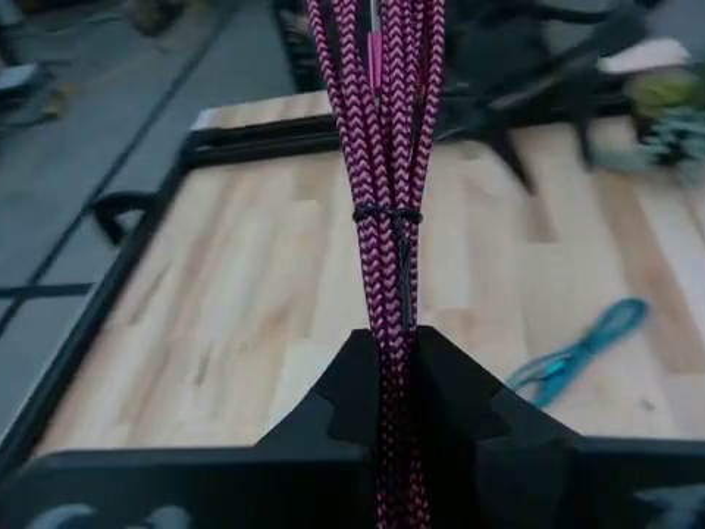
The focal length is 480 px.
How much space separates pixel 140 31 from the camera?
459.8cm

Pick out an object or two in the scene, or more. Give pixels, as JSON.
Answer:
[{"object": "maroon cable", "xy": [382, 175]}]

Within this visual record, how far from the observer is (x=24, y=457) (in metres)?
0.44

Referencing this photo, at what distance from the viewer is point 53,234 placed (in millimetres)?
2376

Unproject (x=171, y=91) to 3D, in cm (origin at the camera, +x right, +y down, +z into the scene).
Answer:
(-129.7, -123.2, 336.9)

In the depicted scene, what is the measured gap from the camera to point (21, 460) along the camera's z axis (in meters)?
0.43

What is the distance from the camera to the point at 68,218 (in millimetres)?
2462

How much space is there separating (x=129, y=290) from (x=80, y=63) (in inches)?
185.82

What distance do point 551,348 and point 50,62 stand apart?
546.7 centimetres

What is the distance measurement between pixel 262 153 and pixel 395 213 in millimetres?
655

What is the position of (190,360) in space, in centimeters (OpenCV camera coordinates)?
(-16.4, 9.7, 47.6)

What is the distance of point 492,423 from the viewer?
6.3 centimetres

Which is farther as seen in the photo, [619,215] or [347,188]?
[347,188]

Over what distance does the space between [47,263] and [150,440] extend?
7.180 feet

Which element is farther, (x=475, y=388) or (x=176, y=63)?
(x=176, y=63)

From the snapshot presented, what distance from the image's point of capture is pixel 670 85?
496 millimetres

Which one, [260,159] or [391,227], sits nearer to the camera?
[391,227]

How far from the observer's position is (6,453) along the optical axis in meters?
0.43
